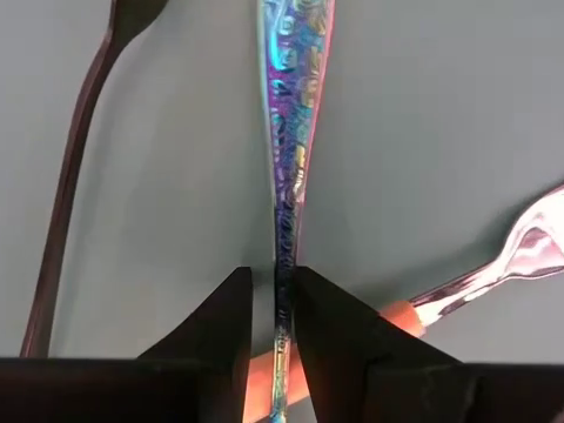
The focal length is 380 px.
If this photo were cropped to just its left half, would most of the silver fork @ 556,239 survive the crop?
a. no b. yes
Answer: a. no
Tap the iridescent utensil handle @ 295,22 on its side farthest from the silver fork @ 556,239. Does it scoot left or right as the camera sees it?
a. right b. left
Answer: a. right
